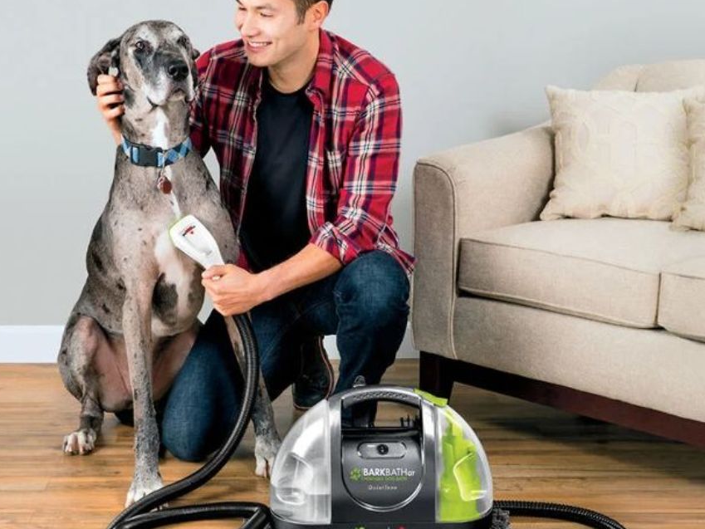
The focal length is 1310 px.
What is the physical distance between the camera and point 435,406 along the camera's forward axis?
7.13 feet

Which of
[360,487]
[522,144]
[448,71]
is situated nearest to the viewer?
[360,487]

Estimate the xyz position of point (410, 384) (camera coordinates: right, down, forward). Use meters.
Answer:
(0.15, 0.32, 3.46)

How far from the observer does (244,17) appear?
8.31 ft

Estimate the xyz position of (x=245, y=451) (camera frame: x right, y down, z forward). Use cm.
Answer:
(-24, 41, 287)

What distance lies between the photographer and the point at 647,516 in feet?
8.16

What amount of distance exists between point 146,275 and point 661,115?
4.22ft

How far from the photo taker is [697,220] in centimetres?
293

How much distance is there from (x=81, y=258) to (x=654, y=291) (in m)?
1.75

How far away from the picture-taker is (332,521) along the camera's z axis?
7.12 feet

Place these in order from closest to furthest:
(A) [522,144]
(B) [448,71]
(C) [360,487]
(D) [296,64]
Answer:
(C) [360,487], (D) [296,64], (A) [522,144], (B) [448,71]

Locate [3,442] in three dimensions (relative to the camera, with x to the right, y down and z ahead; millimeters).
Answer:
(-789, 402, 2943)

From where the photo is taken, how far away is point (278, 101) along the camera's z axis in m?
2.74

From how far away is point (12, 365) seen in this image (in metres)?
3.67

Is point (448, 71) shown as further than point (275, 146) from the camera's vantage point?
Yes

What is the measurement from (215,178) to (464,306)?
1.03 metres

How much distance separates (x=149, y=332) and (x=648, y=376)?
101 centimetres

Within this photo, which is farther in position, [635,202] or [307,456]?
[635,202]

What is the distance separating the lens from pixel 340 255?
261cm

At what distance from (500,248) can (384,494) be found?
89cm

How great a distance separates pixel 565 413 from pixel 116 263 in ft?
3.91

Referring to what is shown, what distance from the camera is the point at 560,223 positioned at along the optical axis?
3.01 m

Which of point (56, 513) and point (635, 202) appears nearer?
point (56, 513)
